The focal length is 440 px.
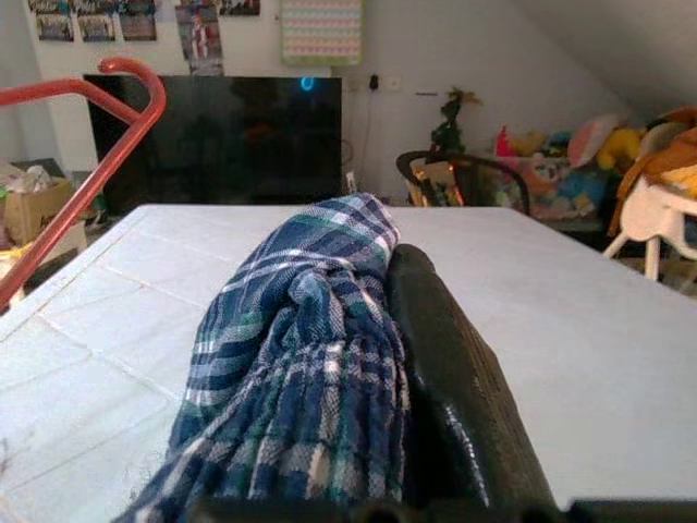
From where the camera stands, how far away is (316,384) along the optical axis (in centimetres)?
6.3

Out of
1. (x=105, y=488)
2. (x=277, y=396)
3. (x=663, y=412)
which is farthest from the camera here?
(x=663, y=412)

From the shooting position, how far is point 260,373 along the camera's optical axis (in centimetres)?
6.9

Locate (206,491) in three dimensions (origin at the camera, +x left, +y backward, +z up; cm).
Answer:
(2.1, -6.6, -3.6)

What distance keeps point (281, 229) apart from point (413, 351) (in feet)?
0.14

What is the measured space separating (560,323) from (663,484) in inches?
7.90

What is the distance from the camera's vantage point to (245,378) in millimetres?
72

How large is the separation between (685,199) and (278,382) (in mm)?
1570

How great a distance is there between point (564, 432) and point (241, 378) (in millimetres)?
301

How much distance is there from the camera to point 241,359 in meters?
0.07

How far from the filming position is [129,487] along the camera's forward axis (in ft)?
0.83

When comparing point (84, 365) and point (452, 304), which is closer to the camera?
point (452, 304)

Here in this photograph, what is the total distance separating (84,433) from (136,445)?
3.9 centimetres

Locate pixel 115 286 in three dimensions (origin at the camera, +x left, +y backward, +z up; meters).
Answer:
(0.267, -0.513, -0.036)

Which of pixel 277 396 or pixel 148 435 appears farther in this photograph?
pixel 148 435

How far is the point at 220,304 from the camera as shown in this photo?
8.3cm

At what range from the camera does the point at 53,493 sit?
248 millimetres

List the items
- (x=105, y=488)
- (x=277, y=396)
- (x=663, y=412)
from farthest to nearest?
(x=663, y=412) > (x=105, y=488) > (x=277, y=396)

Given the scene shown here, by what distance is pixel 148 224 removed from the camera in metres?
0.77

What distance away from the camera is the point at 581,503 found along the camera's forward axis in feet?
0.22

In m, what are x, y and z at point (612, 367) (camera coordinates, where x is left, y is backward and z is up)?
(-0.228, -0.376, -0.096)

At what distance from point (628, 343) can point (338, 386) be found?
1.463 ft

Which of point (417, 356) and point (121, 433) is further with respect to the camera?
point (121, 433)
